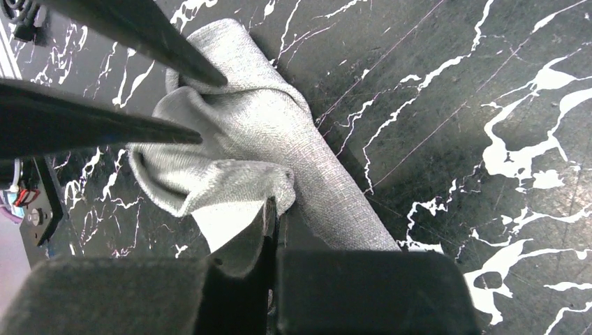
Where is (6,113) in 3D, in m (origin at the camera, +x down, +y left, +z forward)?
(-0.013, 0.064, 0.066)

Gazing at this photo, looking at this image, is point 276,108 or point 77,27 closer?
point 276,108

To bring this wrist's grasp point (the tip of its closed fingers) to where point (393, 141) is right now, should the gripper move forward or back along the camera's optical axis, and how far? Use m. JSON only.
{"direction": "back", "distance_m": 0.020}

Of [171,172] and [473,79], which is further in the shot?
[171,172]

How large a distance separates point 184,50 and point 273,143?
5.6 cm

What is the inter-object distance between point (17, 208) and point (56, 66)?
8.23 inches

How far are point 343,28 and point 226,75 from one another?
61mm

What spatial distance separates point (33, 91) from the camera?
0.236ft

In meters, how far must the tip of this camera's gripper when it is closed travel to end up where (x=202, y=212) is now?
0.041

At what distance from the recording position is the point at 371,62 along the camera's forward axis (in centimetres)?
13.4

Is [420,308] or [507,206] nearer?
[420,308]

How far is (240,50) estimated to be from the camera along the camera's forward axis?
0.506 feet

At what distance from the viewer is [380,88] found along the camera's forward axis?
0.433ft

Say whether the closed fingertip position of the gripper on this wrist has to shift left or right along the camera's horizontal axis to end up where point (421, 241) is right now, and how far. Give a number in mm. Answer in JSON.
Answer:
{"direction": "right", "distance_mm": 59}

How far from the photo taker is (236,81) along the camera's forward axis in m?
0.150

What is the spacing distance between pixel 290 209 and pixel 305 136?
3.4 cm

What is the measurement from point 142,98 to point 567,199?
0.830 feet

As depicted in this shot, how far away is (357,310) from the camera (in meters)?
0.030

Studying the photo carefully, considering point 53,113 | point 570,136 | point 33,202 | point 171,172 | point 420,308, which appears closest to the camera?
point 420,308

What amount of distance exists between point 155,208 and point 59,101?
15.9 cm

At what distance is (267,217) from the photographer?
0.115 m

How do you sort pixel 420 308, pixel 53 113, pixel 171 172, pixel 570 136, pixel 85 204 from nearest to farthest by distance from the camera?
pixel 420 308
pixel 53 113
pixel 570 136
pixel 171 172
pixel 85 204

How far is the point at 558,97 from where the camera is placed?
0.100m

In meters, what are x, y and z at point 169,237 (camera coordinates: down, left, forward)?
(0.048, 0.091, 0.215)

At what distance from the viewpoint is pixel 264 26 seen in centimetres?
16.5

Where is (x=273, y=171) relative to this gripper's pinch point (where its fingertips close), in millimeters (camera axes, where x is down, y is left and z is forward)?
(-17, 2, -16)

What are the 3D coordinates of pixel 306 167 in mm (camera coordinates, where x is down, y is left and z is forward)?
(-1, -5, 139)
